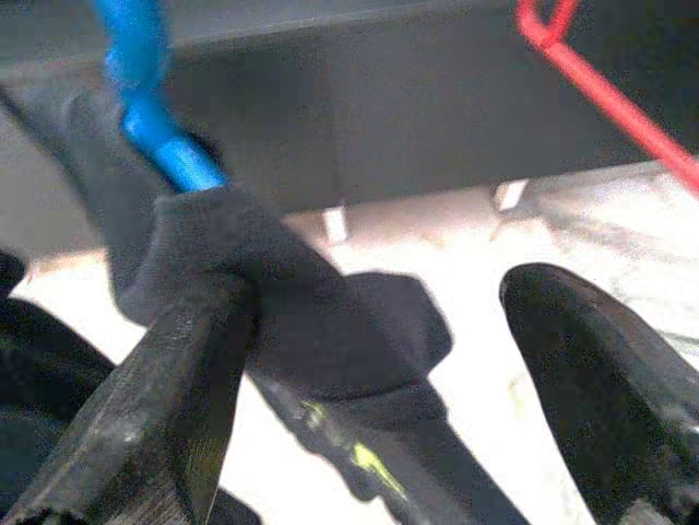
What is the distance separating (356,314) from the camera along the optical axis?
0.11 m

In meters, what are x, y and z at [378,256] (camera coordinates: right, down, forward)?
(0.048, -0.010, 0.871)

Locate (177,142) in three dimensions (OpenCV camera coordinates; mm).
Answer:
(-42, -29, 106)

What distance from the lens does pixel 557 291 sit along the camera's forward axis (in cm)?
8.2

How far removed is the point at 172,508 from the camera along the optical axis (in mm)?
61

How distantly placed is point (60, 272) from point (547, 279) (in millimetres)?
1039

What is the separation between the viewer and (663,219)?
871 mm

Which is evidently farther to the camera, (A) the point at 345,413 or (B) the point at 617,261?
(B) the point at 617,261

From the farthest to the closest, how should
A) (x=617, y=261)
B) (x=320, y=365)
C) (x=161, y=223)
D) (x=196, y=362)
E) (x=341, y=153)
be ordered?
(x=617, y=261) > (x=341, y=153) > (x=320, y=365) > (x=161, y=223) > (x=196, y=362)

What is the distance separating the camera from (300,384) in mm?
119

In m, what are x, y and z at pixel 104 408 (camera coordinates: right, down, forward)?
(-0.033, 0.019, 0.058)

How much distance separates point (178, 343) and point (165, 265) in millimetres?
37

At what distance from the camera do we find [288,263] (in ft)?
0.32

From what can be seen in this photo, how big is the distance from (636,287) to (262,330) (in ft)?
2.94

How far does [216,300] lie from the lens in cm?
7.9

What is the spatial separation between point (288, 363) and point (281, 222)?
40mm

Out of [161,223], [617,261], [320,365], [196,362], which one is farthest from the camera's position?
[617,261]

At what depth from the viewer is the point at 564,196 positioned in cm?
90.4

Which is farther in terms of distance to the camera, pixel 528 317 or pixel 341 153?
pixel 341 153

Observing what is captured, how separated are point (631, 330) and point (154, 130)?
0.10 metres

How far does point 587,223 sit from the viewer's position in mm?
877

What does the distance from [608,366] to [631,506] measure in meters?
0.02
